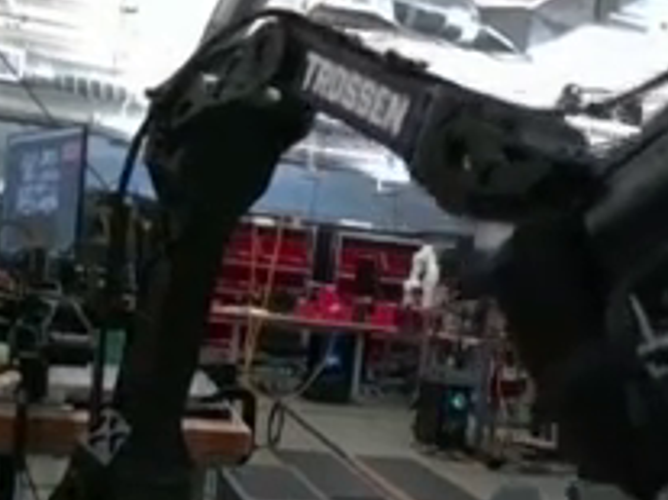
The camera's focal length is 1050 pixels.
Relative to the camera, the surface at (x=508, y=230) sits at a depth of 47.3 centimetres.
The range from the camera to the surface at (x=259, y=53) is 64.7 centimetres.
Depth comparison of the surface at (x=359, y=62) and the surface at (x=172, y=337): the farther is the surface at (x=172, y=337).
